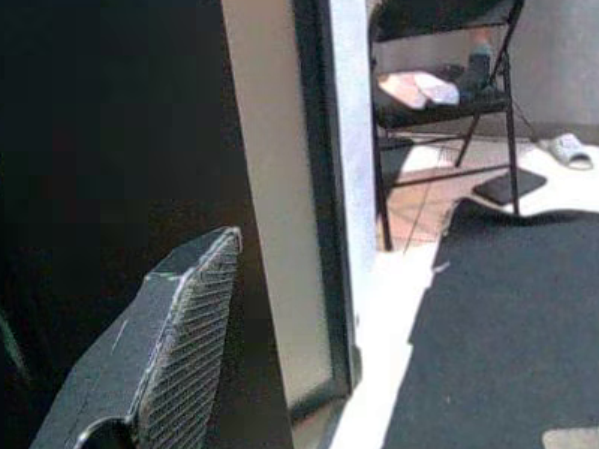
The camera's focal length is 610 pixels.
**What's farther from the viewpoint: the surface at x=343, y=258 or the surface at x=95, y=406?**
the surface at x=343, y=258

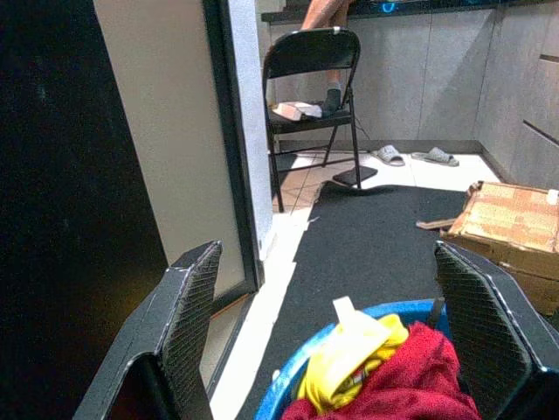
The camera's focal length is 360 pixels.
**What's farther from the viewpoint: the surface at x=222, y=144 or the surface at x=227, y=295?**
the surface at x=227, y=295

